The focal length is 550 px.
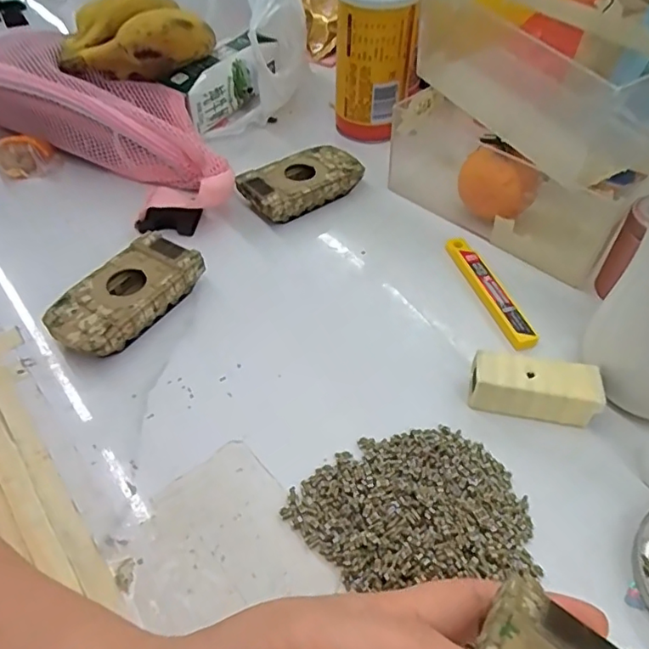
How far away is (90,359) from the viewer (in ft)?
1.113

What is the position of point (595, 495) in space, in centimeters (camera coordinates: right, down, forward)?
(13.8, 8.7, 28.0)

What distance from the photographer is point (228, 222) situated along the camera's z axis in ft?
1.398

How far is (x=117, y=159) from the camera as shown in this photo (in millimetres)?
460

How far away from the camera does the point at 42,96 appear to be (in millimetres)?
418

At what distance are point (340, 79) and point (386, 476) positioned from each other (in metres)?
0.352

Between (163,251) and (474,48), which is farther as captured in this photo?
(474,48)

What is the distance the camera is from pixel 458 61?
0.427 meters

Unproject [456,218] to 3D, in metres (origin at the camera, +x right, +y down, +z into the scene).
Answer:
(0.111, -0.089, 0.462)

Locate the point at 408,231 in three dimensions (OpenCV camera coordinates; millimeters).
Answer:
(64, -71, 420)

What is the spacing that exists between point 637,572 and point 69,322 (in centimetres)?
32.8

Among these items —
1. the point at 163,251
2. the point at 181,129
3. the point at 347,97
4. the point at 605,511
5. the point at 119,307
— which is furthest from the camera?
the point at 347,97

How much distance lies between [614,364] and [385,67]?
0.303m

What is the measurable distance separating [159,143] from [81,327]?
17.3 cm

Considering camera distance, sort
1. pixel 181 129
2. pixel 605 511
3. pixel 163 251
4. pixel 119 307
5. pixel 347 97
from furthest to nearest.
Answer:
1. pixel 347 97
2. pixel 181 129
3. pixel 163 251
4. pixel 119 307
5. pixel 605 511

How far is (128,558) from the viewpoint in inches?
10.16

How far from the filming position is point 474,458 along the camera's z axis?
0.290 meters

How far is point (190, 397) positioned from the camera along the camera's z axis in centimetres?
32.0

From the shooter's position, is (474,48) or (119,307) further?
(474,48)

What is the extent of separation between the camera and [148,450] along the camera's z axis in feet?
0.971

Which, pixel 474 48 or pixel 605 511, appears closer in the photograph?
pixel 605 511

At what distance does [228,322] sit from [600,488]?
23.4cm

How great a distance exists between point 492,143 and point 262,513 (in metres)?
0.291
